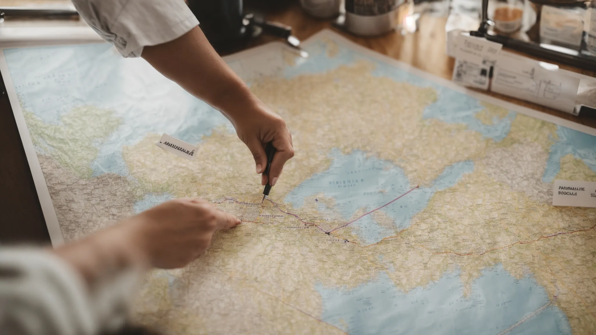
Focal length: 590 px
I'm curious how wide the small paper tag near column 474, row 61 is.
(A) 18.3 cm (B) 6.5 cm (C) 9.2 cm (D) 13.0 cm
B

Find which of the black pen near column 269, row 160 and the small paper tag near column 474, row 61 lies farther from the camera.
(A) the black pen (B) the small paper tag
B

